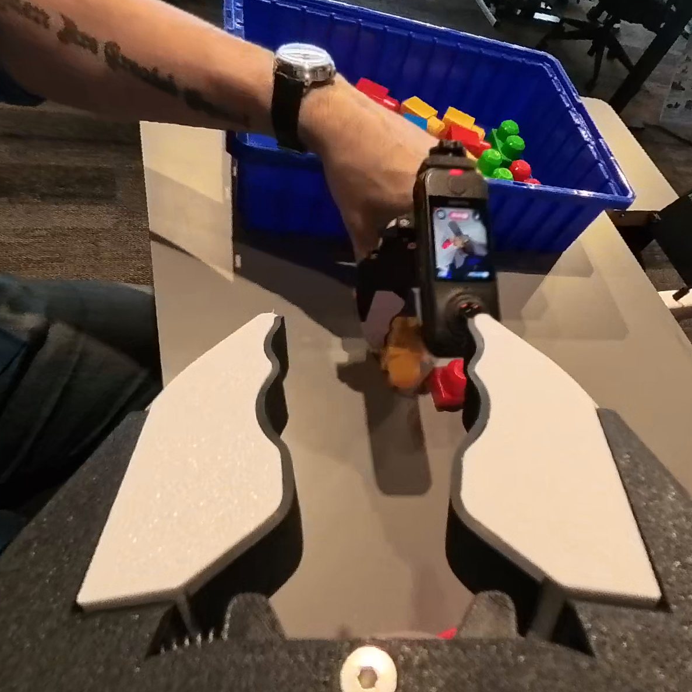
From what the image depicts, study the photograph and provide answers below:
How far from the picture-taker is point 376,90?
23.02 inches

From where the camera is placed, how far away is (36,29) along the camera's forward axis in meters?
0.315

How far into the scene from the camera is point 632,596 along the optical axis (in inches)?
2.29

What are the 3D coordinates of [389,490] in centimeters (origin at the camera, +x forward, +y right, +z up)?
(36.8, 3.6, -11.4)

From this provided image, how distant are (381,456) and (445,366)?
0.100 metres

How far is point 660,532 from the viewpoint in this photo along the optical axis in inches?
2.56

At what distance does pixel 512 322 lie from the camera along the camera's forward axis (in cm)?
48.8

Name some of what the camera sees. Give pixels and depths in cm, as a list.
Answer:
- grey table (610, 363): 48.9 cm
- red block (447, 381): 40.1 cm
- blue bin (429, 49): 57.8 cm
- orange block (401, 360): 38.8 cm

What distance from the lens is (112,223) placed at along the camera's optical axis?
1433mm

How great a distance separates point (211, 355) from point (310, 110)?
0.265 meters

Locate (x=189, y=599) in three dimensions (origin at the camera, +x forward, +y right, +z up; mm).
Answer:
(64, -20, -34)

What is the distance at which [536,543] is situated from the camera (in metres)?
0.065

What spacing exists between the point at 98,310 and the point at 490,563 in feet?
1.928

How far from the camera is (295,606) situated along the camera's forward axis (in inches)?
12.39
